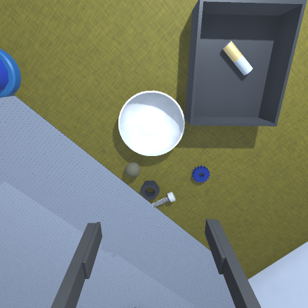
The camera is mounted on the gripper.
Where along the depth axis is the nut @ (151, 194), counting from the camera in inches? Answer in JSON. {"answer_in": 18.4}
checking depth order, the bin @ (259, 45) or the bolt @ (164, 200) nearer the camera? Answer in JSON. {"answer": "bin"}
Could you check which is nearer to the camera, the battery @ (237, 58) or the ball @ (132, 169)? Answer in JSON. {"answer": "battery"}
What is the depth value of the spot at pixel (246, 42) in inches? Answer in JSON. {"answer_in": 14.1}
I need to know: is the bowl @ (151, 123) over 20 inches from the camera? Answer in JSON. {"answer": false}
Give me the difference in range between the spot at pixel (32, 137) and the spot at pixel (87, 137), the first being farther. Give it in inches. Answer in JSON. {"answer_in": 26.9}
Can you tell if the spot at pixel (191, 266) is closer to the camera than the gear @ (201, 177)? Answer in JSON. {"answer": false}
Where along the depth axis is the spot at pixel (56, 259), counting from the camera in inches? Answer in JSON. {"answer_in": 56.8}
